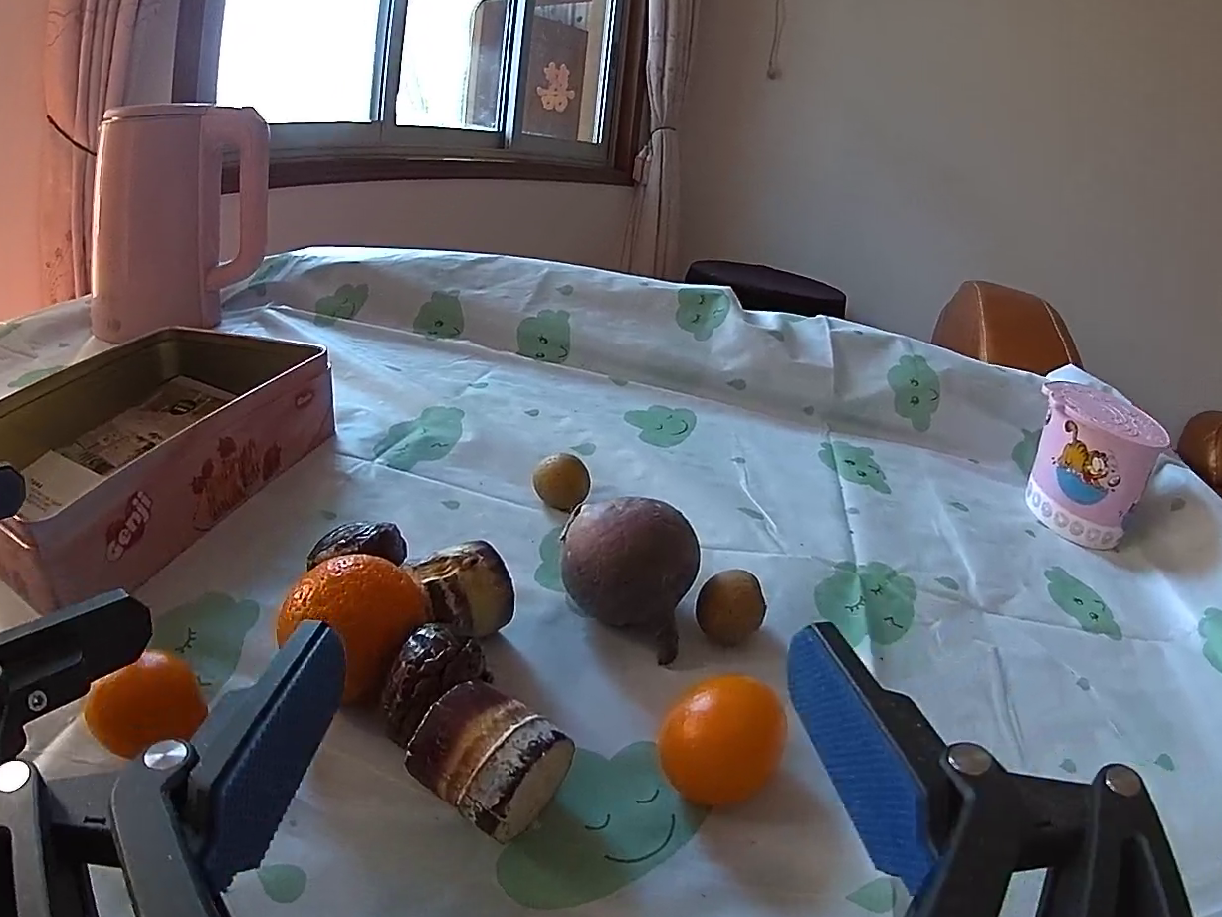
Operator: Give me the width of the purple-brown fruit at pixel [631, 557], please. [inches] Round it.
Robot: 2 in
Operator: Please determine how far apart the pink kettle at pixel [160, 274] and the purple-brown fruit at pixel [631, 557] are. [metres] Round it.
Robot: 0.48 m
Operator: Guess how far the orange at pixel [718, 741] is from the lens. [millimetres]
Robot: 140 mm
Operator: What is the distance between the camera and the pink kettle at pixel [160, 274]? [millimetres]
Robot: 433 mm
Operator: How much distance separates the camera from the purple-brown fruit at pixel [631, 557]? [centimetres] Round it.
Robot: 19 cm
